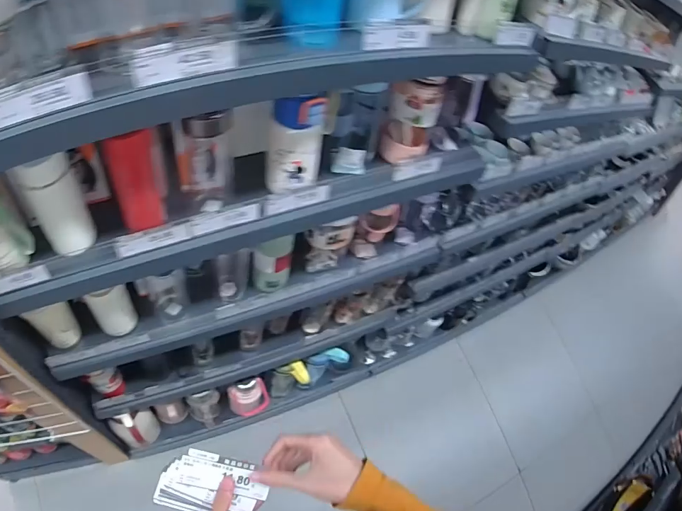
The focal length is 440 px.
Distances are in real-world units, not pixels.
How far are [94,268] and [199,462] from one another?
0.302m

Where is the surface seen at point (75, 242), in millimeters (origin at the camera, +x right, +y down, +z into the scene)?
(-363, -20, 519)

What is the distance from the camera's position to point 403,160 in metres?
0.712

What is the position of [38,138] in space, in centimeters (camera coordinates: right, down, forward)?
(-28.4, -11.9, 33.4)

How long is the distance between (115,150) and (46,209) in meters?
0.132

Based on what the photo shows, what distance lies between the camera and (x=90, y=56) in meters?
0.373

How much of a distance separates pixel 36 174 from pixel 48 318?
327 mm

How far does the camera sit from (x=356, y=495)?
40.2 centimetres

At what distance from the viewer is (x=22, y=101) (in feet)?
0.952

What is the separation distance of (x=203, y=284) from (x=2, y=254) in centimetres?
45.9

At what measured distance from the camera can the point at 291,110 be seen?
527mm

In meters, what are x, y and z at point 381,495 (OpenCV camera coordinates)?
(0.058, 0.242, 0.401)

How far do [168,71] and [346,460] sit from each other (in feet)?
1.400

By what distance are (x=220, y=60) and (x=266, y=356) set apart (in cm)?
88.9

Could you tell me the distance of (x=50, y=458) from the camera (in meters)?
1.111

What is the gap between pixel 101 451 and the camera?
44.63 inches

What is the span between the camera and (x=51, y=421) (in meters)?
0.776

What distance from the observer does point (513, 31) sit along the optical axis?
57.1cm
